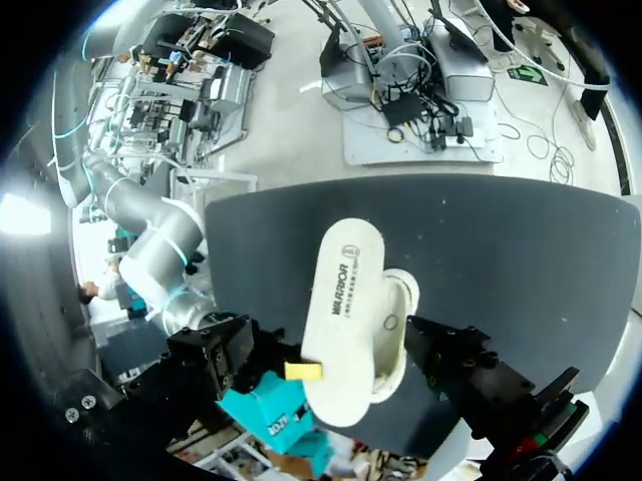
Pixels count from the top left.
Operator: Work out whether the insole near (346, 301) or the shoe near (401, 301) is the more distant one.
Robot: The shoe sits farther back.
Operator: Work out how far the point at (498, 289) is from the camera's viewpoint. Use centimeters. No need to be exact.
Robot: Its depth is about 23 cm.
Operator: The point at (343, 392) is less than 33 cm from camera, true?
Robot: Yep.
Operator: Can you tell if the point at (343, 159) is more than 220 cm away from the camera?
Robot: Nope.
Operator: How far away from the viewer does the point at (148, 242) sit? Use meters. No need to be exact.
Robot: Maybe 0.24 m.
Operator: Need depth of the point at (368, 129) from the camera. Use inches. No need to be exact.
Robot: 37 in or so.
